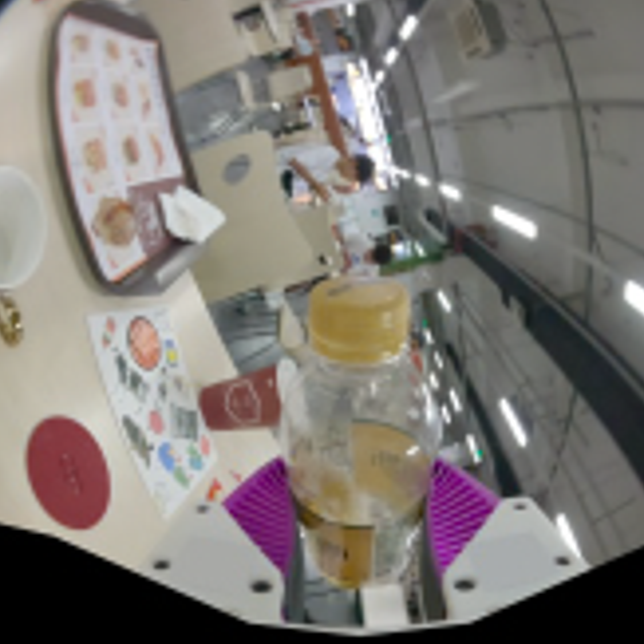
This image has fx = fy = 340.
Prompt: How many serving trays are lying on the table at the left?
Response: There is one serving tray on the table.

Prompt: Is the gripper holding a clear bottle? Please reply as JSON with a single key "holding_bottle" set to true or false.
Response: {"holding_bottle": true}

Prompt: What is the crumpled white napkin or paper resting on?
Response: It is resting on the dark-edged tray with the food-picture liner.

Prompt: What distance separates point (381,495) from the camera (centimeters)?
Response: Around 9 cm

